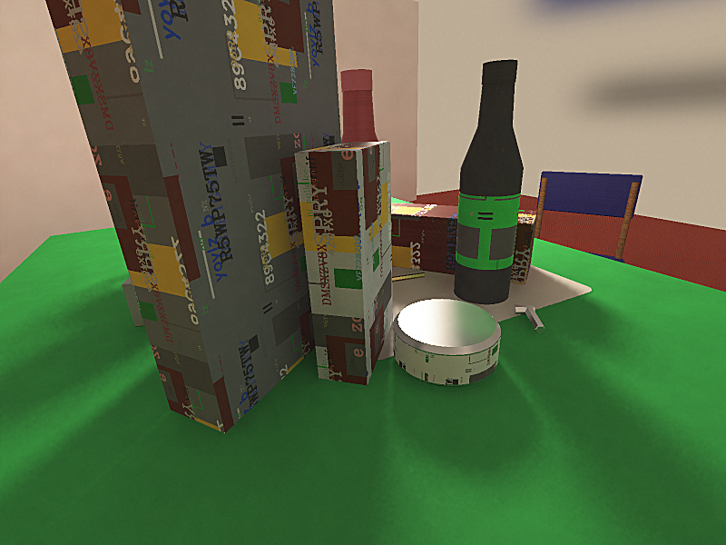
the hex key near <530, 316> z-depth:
13.9 inches
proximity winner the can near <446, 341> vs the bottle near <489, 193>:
the can
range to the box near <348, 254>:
9.6 inches
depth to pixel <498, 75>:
12.9 inches
